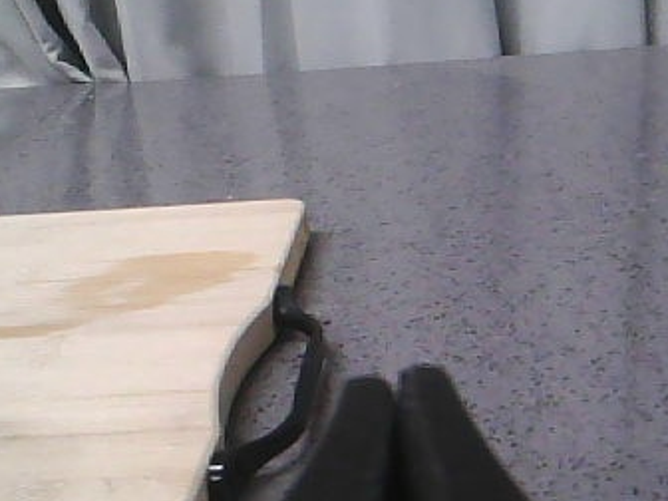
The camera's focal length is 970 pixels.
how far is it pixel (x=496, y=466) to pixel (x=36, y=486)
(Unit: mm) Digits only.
202
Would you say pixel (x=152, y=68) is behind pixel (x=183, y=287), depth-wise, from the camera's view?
yep
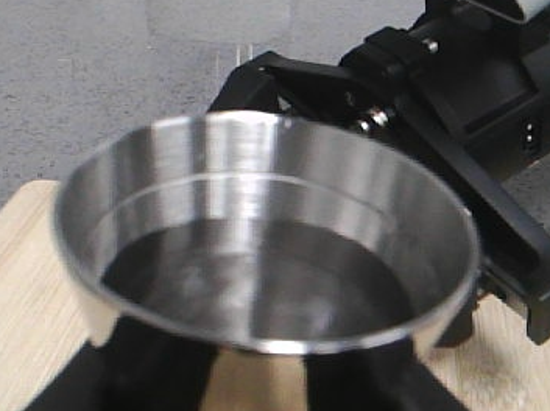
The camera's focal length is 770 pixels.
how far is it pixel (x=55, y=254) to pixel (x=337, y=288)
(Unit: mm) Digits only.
196
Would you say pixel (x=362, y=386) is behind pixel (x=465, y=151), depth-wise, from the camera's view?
nope
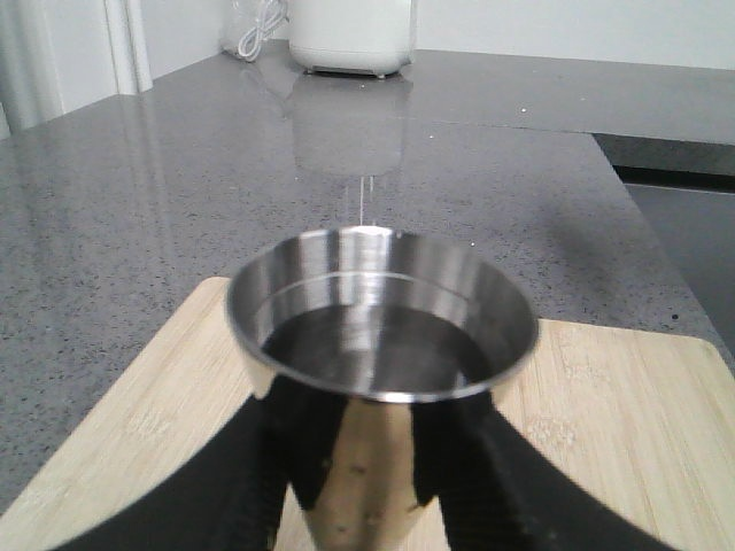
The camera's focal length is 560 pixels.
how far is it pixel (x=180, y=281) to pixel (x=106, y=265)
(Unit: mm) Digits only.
55
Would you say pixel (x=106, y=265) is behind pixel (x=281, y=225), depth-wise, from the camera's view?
nope
